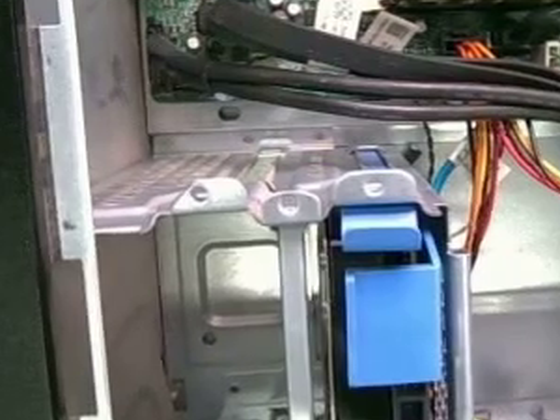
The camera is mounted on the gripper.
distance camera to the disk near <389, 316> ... 159 millimetres
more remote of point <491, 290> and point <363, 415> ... Point <491, 290>
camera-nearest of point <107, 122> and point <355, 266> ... Point <355, 266>
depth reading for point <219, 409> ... 329 millimetres
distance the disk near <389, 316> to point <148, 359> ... 152 millimetres
